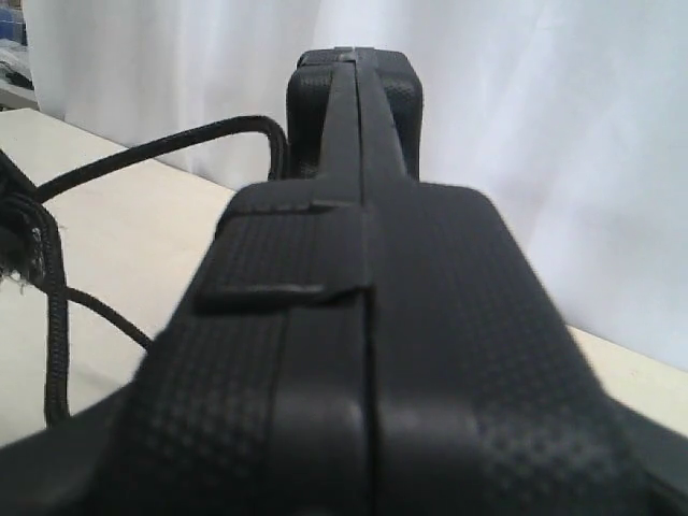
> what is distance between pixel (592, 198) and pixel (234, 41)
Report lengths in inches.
15.0 in
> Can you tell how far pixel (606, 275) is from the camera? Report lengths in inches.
19.4 in
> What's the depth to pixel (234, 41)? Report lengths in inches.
21.7 in
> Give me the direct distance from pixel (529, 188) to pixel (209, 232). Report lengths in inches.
12.2 in
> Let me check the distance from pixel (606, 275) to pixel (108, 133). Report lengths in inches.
23.3 in
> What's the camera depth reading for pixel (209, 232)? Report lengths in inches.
20.8 in
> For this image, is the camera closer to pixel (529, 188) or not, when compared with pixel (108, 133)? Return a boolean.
True
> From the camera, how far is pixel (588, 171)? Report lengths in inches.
18.3 in
